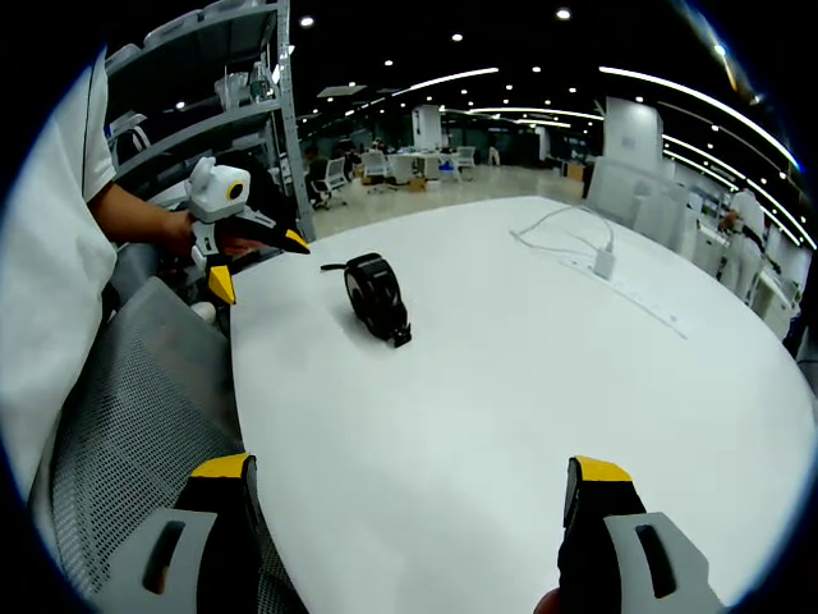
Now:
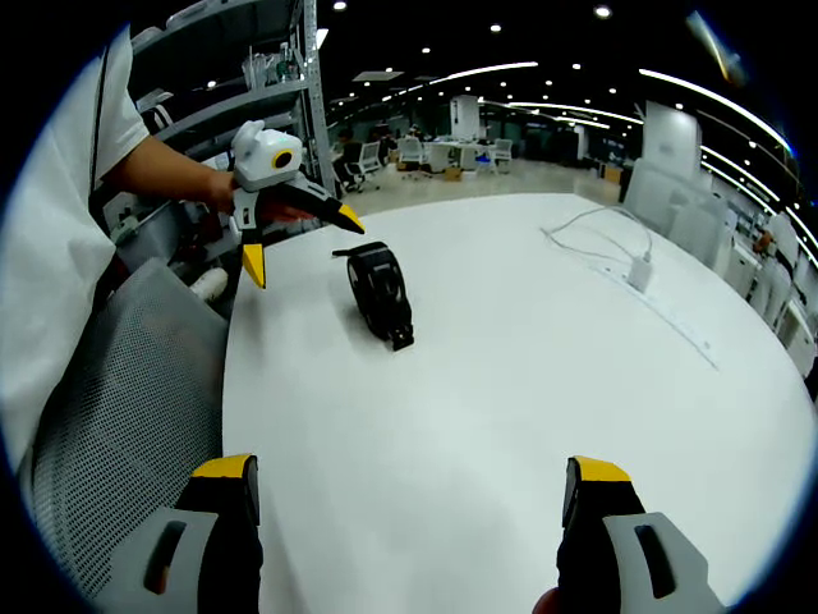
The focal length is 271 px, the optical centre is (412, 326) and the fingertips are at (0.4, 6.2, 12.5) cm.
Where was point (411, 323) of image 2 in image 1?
[408, 322]
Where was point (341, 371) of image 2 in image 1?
[344, 373]
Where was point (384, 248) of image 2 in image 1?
[378, 258]
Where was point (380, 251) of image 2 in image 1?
[375, 261]
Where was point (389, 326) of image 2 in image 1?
[388, 327]
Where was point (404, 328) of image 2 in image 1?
[402, 326]
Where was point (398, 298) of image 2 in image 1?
[394, 302]
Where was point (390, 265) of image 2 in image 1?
[387, 272]
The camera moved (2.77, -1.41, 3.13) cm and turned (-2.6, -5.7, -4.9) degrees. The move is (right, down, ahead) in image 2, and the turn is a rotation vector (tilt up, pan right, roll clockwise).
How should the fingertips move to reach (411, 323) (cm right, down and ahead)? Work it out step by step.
In image 1: (408, 322)
Lens distortion: small
Without the rotation = (408, 322) rotated by (2.6, 5.7, 4.9) degrees = (436, 310)
Shift in x = 436 − 411 = 25 px
Pixels from centre = 436 − 412 = 24 px
Depth = (focal length × move right − pixels from centre × move ahead) ÷ shift = (271 × 2.77 − 24 × 3.13) ÷ 25 = (750.67 − 75.12) ÷ 25 = 675.55 ÷ 25 = 27.0 cm
Right of the camera = (x − centre x) × depth ÷ focal length = (411 − 412) × 27.0 ÷ 271 = -0.1 cm
Down from the camera = (y − centre y) × depth ÷ focal length = (323 − 326) × 27.0 ÷ 271 = -0.3 cm
Offset = (right, down, depth) − fingertips = (-0.1, -0.3, 27.0) − (0.4, 6.2, 12.5) = (-0.5, -6.5, 14.5) cm
If I closed now, would that point be between the fingertips? no
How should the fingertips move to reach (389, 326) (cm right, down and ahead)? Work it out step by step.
In image 1: (388, 327)
Lens distortion: small
Without the rotation = (388, 327) rotated by (2.6, 5.7, 4.9) degrees = (416, 314)
Shift in x = 416 − 389 = 27 px
Pixels from centre = 416 − 412 = 4 px
Depth = (focal length × move right − pixels from centre × move ahead) ÷ shift = (271 × 2.77 − 4 × 3.13) ÷ 27 = (750.67 − 12.52) ÷ 27 = 738.15 ÷ 27 = 27.3 cm
Right of the camera = (x − centre x) × depth ÷ focal length = (389 − 412) × 27.3 ÷ 271 = -2.3 cm
Down from the camera = (y − centre y) × depth ÷ focal length = (326 − 326) × 27.3 ÷ 271 = 0.0 cm
Offset = (right, down, depth) − fingertips = (-2.3, 0.0, 27.3) − (0.4, 6.2, 12.5) = (-2.7, -6.2, 14.8) cm
If I closed now, would that point be between the fingertips? no
